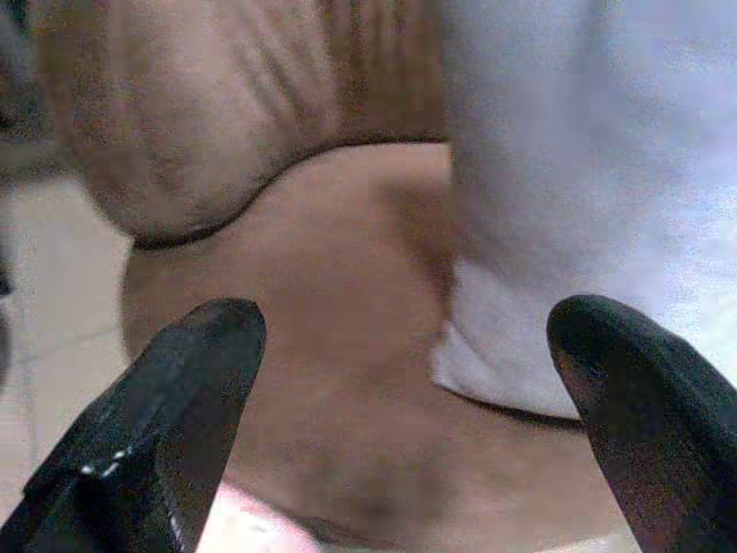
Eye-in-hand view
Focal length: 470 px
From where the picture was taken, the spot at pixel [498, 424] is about 0.441 m away.
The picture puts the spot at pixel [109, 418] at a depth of 0.061 m.
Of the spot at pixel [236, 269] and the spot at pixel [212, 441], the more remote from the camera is the spot at pixel [236, 269].
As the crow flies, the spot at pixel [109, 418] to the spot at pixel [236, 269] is 0.493 m.
